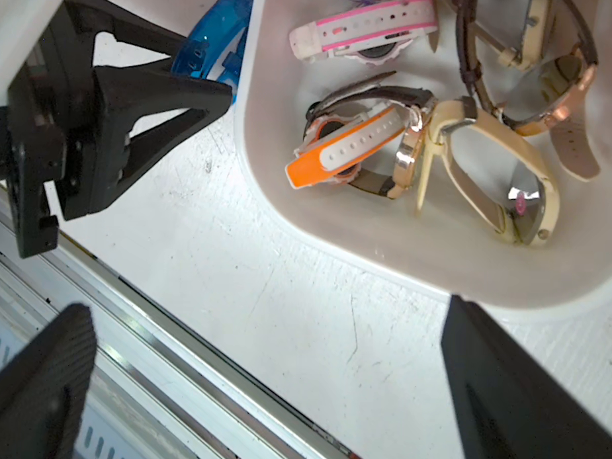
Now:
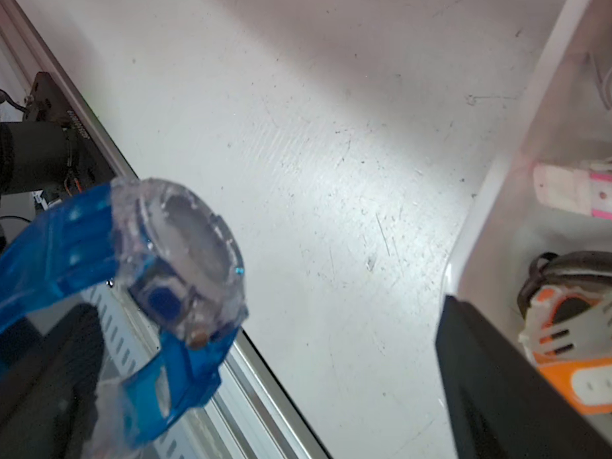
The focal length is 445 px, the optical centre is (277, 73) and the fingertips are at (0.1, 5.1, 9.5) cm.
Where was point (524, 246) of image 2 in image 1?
[304, 103]
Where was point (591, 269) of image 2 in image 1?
[337, 97]
